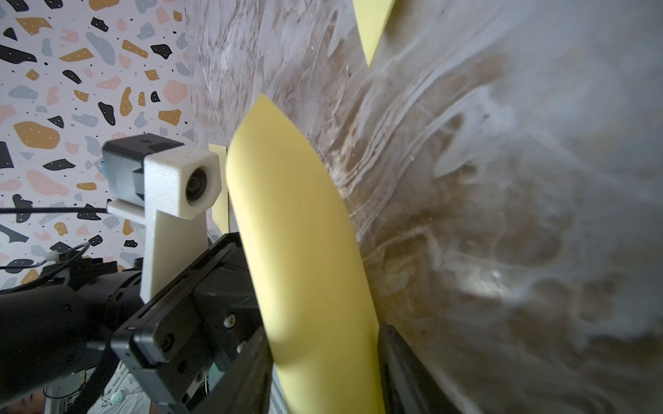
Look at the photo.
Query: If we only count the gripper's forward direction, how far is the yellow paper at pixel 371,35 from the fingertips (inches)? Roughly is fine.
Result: The fingertips would come level with the yellow paper at pixel 371,35 after a forward move of 2 inches.
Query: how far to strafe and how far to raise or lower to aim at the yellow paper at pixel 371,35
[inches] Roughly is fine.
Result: You point straight at the yellow paper at pixel 371,35 after moving 1 inch right and 4 inches up.
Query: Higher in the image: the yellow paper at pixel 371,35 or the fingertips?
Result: In the image, the yellow paper at pixel 371,35 appears higher than the fingertips.
